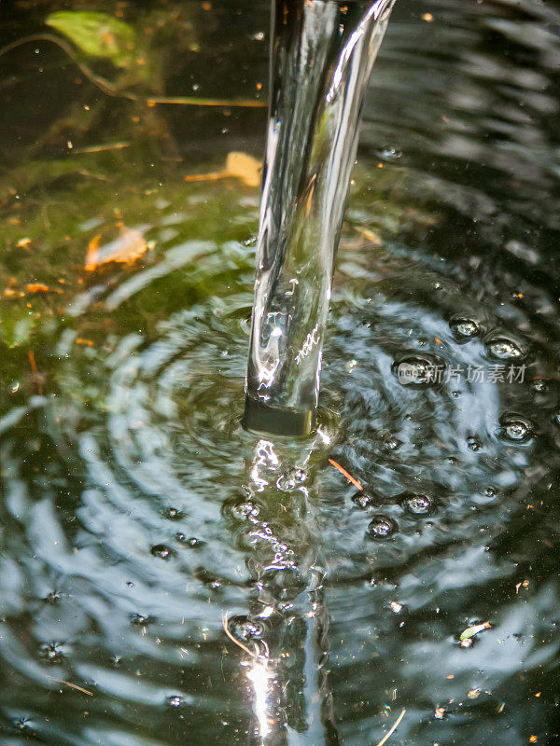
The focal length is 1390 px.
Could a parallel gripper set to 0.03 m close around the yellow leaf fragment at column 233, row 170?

yes

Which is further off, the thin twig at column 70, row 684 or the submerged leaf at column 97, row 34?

Of the thin twig at column 70, row 684 and the submerged leaf at column 97, row 34, the one with the larger depth is the submerged leaf.

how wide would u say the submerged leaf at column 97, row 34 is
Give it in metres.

To fit around the submerged leaf at column 97, row 34, the fingers should spread 0.027 m.

